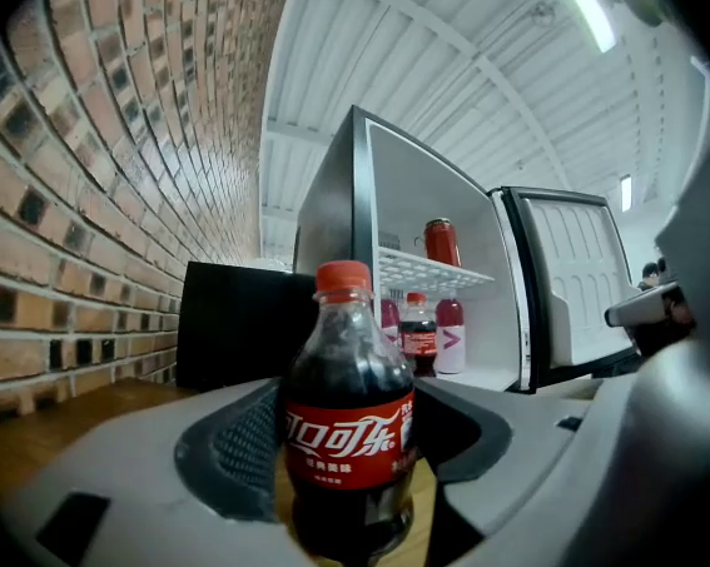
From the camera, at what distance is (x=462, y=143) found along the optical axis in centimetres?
166.4

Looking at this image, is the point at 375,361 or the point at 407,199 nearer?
the point at 375,361

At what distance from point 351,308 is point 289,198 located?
3.057 metres

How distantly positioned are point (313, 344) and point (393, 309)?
28.9 centimetres

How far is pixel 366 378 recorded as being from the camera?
0.085 m

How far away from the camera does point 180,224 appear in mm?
471

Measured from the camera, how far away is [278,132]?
1.484m

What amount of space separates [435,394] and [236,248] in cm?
166.2

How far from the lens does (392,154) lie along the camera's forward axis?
0.290 m

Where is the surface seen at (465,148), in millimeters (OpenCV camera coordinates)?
(1263, -1517, 1722)

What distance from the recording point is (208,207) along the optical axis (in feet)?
2.203

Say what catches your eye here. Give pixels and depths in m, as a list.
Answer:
- cola bottle (347, 437): 0.074 m

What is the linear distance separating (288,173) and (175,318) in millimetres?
2294

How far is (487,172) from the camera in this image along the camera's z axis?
6.579 ft

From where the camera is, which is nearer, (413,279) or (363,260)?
(363,260)

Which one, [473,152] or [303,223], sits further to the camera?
[473,152]

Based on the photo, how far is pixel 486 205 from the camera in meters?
0.408

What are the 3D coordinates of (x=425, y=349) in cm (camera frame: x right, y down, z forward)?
(9.9, 9.3, 25.1)
